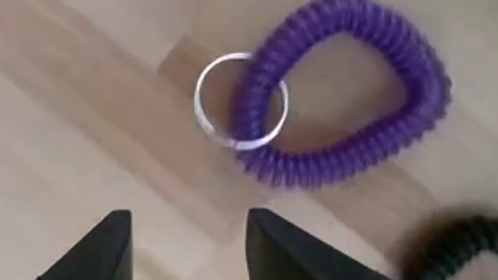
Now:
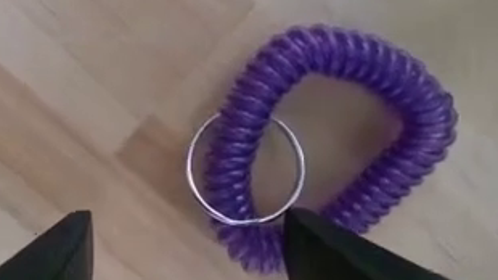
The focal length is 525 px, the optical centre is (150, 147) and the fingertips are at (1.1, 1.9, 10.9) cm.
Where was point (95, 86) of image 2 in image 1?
[141, 15]
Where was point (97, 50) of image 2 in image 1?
out of view
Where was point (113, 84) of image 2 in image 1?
[155, 13]
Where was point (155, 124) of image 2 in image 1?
[189, 43]
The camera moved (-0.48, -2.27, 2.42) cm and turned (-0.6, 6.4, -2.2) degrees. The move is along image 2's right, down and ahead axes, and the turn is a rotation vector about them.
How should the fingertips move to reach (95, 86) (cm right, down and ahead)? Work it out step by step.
In image 1: (141, 15)
Lens distortion: small
Corrected for the turn = (141, 15) rotated by (0.6, -6.4, 2.2) degrees = (87, 7)
Shift in y = 7 - 86 = -79 px
Pixels from centre = 7 - 147 = -140 px
Depth = (focal length * move down - pixels from centre * move ahead) / shift = (525 * (-2.27) - (-140) * 2.42) / (-79) = (-1191.75 - (-338.8)) / (-79) = -852.95 / (-79) = 10.8 cm
Right of the camera = (x - centre x) * depth / focal length = (95 - 150) * 10.8 / 525 = -1.1 cm
Down from the camera = (y - centre y) * depth / focal length = (86 - 147) * 10.8 / 525 = -1.3 cm
From the fingertips = (right, down, depth) - fingertips = (-1.1, -1.3, 10.8) - (1.1, 1.9, 10.9) = (-2.2, -3.2, -0.1) cm
Would the fingertips close on that exact spot? no
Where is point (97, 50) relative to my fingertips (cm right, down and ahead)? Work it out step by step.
In image 1: out of view, so can't triangulate
Estimated depth: about 10.5 cm
Right of the camera = (x - centre x) * depth / focal length = (97 - 150) * 10.5 / 525 = -1.1 cm
Down from the camera = (y - centre y) * depth / focal length = (50 - 147) * 10.5 / 525 = -1.9 cm
From the fingertips = (right, down, depth) - fingertips = (-1.1, -1.9, 10.5) - (1.1, 1.9, 10.9) = (-2.2, -3.8, -0.4) cm
Would the fingertips close on that exact spot? no
